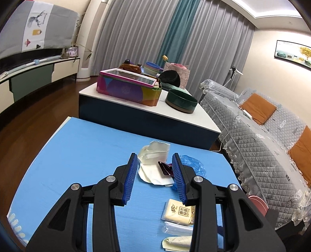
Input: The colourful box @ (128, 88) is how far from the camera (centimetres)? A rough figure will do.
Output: Depth: 40 centimetres.
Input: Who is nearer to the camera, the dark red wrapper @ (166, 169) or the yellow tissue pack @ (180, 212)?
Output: Going with the yellow tissue pack.
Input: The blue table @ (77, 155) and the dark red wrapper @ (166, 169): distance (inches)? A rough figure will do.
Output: Roughly 10 inches in a straight line.
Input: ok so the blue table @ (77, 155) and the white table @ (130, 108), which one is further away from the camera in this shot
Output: The white table, by depth.
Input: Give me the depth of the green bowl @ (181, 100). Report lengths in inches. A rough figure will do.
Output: 19 inches, roughly.
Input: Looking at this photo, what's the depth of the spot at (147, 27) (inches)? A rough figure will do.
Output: 62 inches from the camera.
